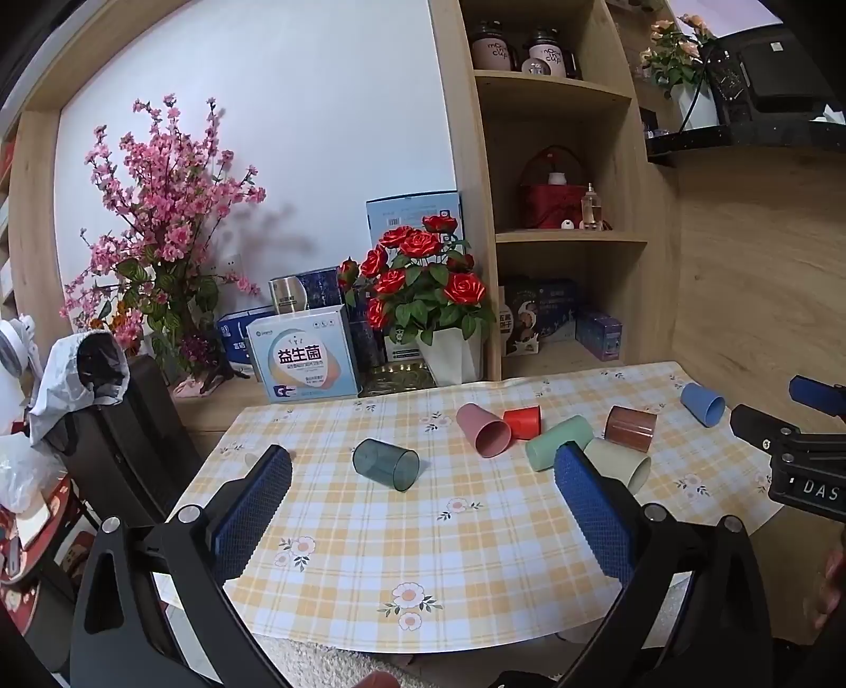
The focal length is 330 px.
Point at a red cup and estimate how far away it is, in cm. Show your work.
Pixel: (524, 421)
Edge pixels: (509, 426), (541, 421)
Apparent size = sqrt((541 - 509)^2 + (426 - 421)^2) = 32 px
Real size ≈ 5.7 cm
Distance from the camera = focal length * real size / apparent size = 330 * 5.7 / 32 = 58.8 cm
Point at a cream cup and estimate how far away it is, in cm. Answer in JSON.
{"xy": [624, 466], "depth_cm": 38.5}
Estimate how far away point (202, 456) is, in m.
0.826
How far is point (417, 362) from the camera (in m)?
1.005
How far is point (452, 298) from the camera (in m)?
0.615
